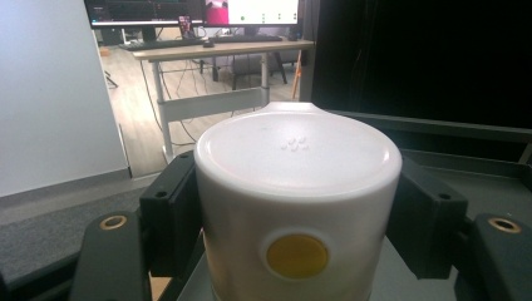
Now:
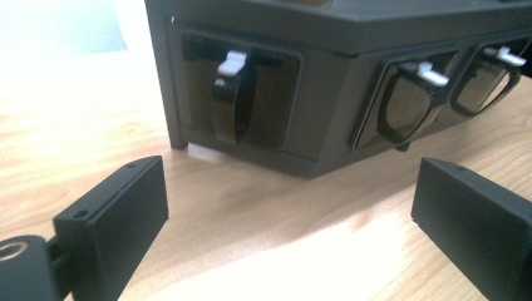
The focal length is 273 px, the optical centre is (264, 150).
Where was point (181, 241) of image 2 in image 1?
out of view
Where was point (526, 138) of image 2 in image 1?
out of view
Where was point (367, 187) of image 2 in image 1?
out of view
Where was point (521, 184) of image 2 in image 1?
out of view
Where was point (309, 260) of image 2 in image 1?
out of view
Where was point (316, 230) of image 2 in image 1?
out of view
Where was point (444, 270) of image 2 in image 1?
out of view
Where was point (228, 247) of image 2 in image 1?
out of view
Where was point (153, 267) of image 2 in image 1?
out of view
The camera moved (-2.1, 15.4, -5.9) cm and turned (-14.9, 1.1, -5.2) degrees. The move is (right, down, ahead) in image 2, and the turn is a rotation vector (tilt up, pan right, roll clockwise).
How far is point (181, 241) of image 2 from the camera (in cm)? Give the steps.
Same point in image 1: out of view, so can't triangulate
Depth by eye ≈ 19.8 cm
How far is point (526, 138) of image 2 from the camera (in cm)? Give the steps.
Same point in image 1: out of view, so can't triangulate
Depth by eye ≈ 33.5 cm
